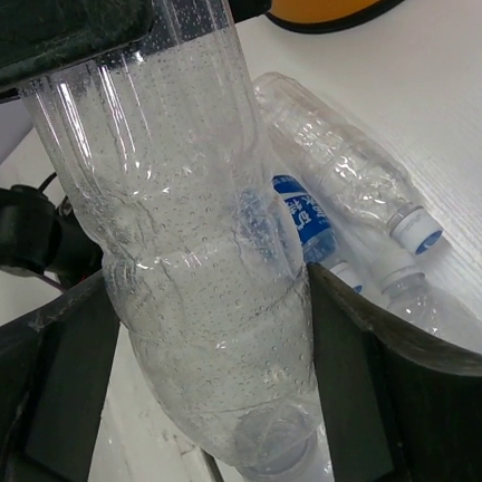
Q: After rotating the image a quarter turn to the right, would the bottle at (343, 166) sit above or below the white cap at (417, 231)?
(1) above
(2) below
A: (1)
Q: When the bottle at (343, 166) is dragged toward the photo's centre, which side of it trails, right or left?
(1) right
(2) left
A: (1)
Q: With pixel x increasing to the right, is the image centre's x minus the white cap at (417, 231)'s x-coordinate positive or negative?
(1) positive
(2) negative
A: (2)
